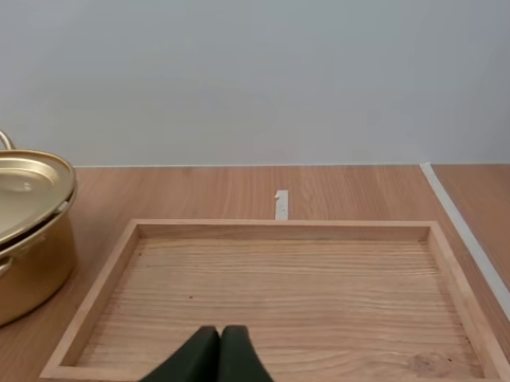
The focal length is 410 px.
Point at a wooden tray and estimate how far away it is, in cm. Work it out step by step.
Location: (361, 312)
Endpoints: (79, 309), (485, 321)
Size in the image = √((485 - 79)² + (321 - 309)²) = 406 px
True size ≈ 25.8 cm
Depth = focal length × true size / size in the image = 410 × 25.8 / 406 = 26.1 cm
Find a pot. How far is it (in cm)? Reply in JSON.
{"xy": [1, 244], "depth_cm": 24.8}
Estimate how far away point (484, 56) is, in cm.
40.5
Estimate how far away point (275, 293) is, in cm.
29.7
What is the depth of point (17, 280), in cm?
27.2
